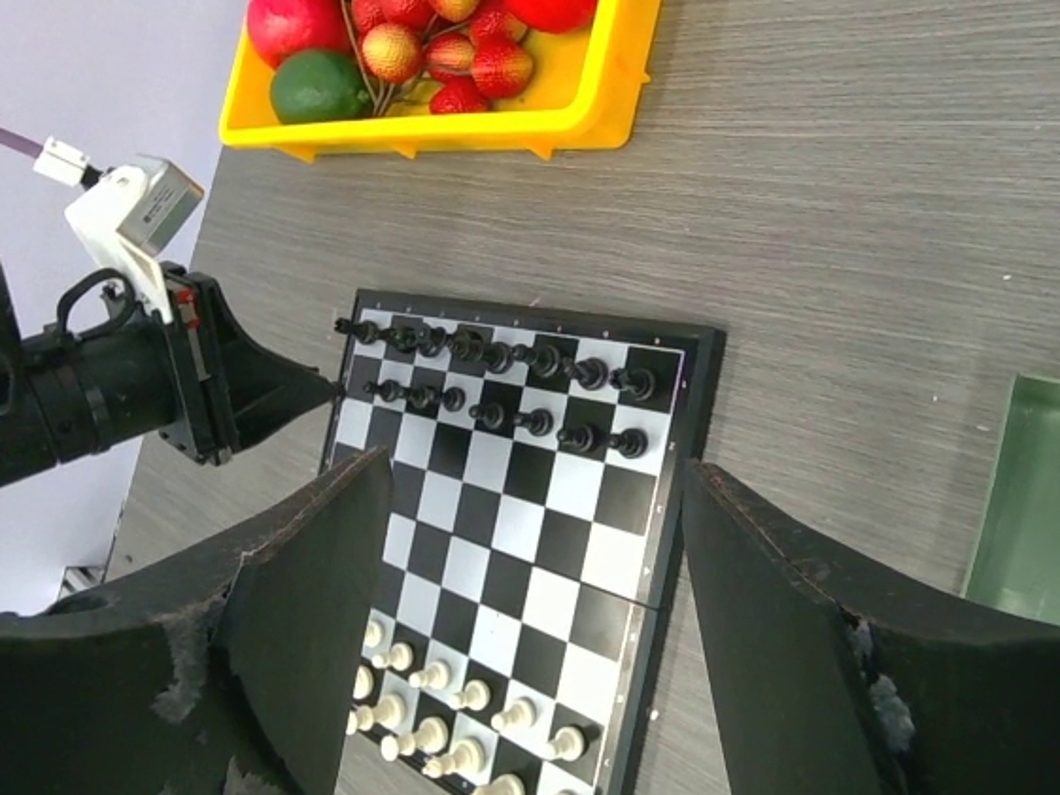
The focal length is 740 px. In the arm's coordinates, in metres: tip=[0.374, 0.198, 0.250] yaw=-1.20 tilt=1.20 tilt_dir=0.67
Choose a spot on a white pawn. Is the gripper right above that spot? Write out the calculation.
White pawn: at (475, 697)
Spot straight below the gripper: (844, 521)
Offset right in the image ≈ -0.201 m
Offset up in the image ≈ -0.094 m
Image right, in the arm's axes = (cos(yaw), sin(yaw)) = (cos(-1.20), sin(-1.20)) = (0.362, -0.932)
Image up, in the arm's axes = (-sin(yaw), cos(yaw)) = (0.932, 0.362)
Move = offset right * image right + offset up * image up = -0.201 * (0.362, -0.932) + (-0.094) * (0.932, 0.362) = (-0.160, 0.153) m
Target = tip + move = (0.374, 0.198) + (-0.160, 0.153) = (0.214, 0.351) m
Distance to move = sqrt((-0.160)^2 + 0.153^2) = 0.221 m
Lined up (within 0.02 m)? 0.221 >= 0.02, so no
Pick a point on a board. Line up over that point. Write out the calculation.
Board: at (530, 565)
Spot straight below the gripper: (844, 521)
Offset right in the image ≈ -0.164 m
Offset up in the image ≈ -0.021 m
Image right, in the arm's axes = (cos(yaw), sin(yaw)) = (cos(-1.20), sin(-1.20)) = (0.362, -0.932)
Image up, in the arm's axes = (-sin(yaw), cos(yaw)) = (0.932, 0.362)
Move = offset right * image right + offset up * image up = -0.164 * (0.362, -0.932) + (-0.021) * (0.932, 0.362) = (-0.079, 0.145) m
Target = tip + move = (0.374, 0.198) + (-0.079, 0.145) = (0.295, 0.343) m
Distance to move = sqrt((-0.079)^2 + 0.145^2) = 0.165 m
Lined up before the move (within 0.02 m)? 0.165 >= 0.02, so no
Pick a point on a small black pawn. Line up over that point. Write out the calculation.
Small black pawn: at (630, 442)
Spot straight below the gripper: (844, 521)
Offset right in the image ≈ -0.096 m
Offset up in the image ≈ 0.040 m
Image right, in the arm's axes = (cos(yaw), sin(yaw)) = (cos(-1.20), sin(-1.20)) = (0.362, -0.932)
Image up, in the arm's axes = (-sin(yaw), cos(yaw)) = (0.932, 0.362)
Move = offset right * image right + offset up * image up = -0.096 * (0.362, -0.932) + 0.040 * (0.932, 0.362) = (0.003, 0.104) m
Target = tip + move = (0.374, 0.198) + (0.003, 0.104) = (0.377, 0.302) m
Distance to move = sqrt(0.003^2 + 0.104^2) = 0.104 m
Lined up before the move (within 0.02 m)? 0.104 >= 0.02, so no
